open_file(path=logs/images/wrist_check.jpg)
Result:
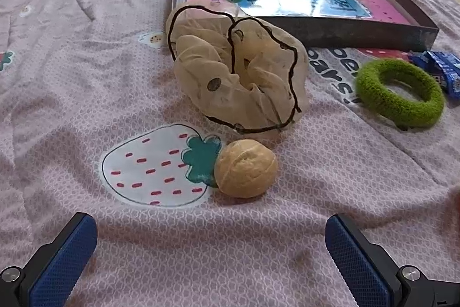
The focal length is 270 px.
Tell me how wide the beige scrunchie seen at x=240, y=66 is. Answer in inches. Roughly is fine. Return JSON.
{"estimate_in": 3}
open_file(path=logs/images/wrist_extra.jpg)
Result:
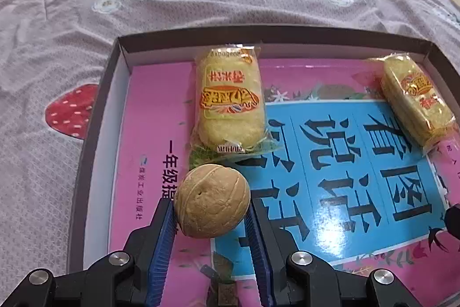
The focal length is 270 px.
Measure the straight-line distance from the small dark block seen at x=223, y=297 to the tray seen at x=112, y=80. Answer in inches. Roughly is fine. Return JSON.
{"estimate_in": 6}
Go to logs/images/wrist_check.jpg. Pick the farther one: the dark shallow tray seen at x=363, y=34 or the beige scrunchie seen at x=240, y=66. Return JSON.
{"estimate": "dark shallow tray"}
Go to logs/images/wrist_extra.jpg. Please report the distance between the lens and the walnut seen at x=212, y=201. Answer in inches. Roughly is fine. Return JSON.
{"estimate_in": 4}
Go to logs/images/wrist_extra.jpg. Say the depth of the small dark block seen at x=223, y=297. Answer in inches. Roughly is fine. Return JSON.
{"estimate_in": 5}
